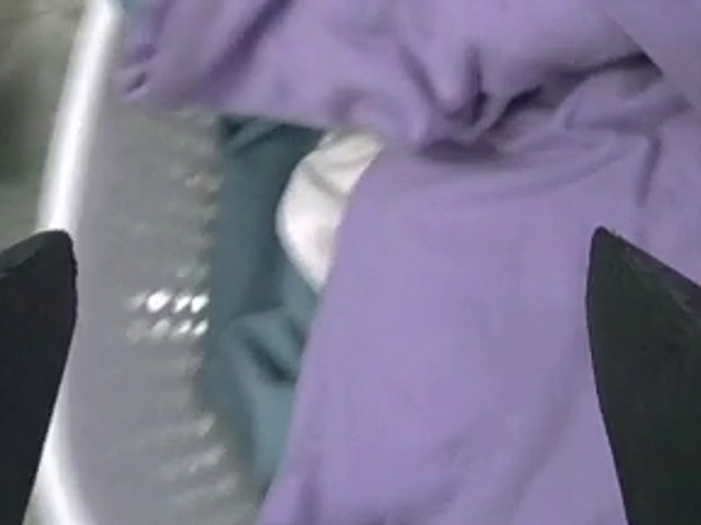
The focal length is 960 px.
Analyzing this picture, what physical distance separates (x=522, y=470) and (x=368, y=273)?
0.228 ft

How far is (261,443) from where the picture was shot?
13.06 inches

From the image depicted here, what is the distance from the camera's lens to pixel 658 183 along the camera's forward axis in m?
0.24

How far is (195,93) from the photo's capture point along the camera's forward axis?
0.29m

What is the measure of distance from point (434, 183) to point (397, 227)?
0.02m

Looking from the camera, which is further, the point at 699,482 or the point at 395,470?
the point at 395,470

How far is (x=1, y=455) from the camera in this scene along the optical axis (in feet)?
0.41

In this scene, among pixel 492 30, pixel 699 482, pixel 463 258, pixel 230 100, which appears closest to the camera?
pixel 699 482

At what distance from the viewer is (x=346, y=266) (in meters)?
0.29

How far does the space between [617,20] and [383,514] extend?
15.1 centimetres

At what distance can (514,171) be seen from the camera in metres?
0.26

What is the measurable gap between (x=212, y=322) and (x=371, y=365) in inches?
3.40

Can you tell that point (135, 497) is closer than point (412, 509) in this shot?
No

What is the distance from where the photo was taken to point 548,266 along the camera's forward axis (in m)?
0.26

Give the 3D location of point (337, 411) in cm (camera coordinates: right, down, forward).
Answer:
(-0.4, 4.3, 29.1)

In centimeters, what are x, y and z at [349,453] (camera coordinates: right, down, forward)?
(0.0, 5.5, 28.9)

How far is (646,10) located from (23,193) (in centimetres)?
28.6

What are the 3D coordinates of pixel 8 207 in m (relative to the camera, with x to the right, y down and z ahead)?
(-0.147, -0.024, 0.413)

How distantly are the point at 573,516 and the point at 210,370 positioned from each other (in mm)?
143

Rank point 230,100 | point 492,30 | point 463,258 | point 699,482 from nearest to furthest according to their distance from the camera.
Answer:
point 699,482 → point 492,30 → point 463,258 → point 230,100

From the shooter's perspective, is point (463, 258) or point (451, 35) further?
point (463, 258)

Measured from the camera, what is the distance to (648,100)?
0.24 meters

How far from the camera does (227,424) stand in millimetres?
350
